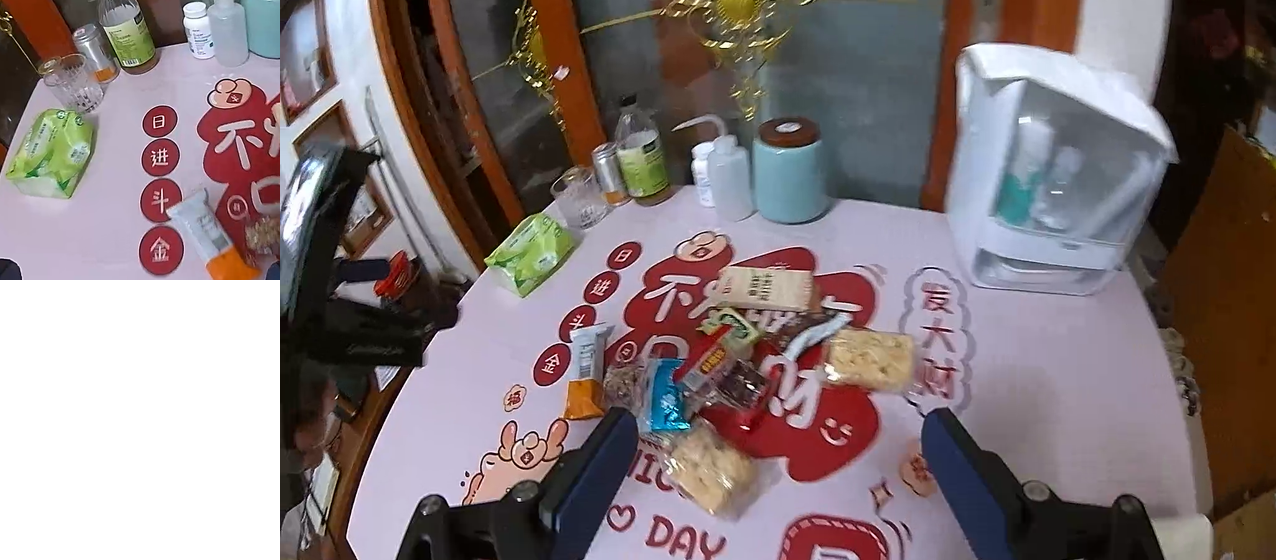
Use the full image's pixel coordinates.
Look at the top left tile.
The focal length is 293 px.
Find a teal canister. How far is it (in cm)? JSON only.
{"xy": [270, 15], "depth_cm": 37.3}
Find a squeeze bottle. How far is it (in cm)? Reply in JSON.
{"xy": [230, 30], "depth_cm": 41.0}
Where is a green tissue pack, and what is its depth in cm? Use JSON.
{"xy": [52, 153], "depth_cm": 42.8}
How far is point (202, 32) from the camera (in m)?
0.434
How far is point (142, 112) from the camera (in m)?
0.467
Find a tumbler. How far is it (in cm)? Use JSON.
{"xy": [71, 84], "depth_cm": 48.7}
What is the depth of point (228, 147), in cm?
38.7
